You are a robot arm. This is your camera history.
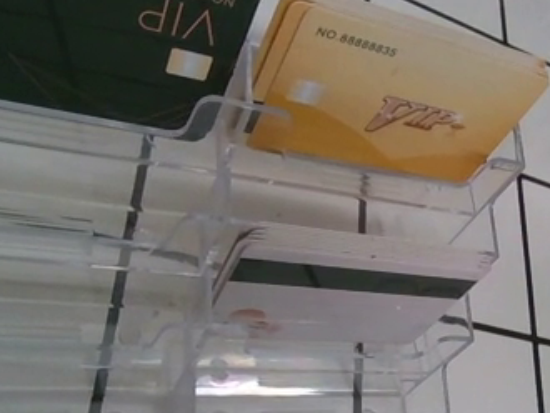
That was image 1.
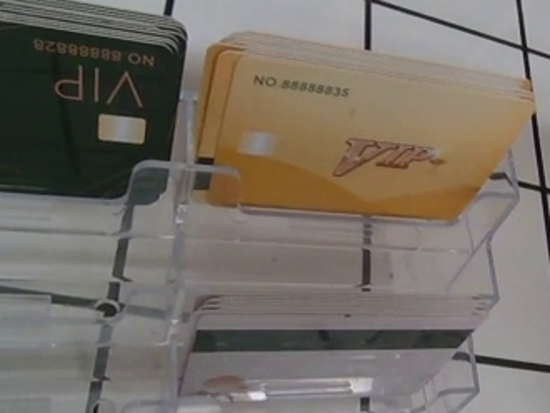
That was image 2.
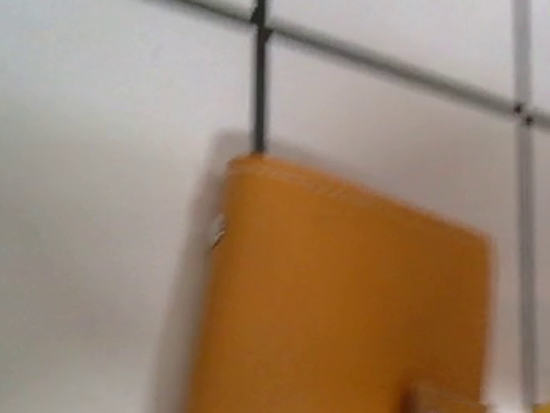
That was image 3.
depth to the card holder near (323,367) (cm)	13.7
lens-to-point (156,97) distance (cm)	14.3
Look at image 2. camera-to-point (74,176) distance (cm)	18.3
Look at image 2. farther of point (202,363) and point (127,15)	point (202,363)
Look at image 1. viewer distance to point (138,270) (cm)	25.4
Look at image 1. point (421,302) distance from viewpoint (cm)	23.0
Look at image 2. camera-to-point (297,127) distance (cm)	18.0
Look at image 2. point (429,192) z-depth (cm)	20.5
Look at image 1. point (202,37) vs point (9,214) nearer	point (202,37)
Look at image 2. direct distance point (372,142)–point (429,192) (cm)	3.0
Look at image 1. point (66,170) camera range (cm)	26.5
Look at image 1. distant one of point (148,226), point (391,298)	point (148,226)
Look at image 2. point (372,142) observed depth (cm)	18.7
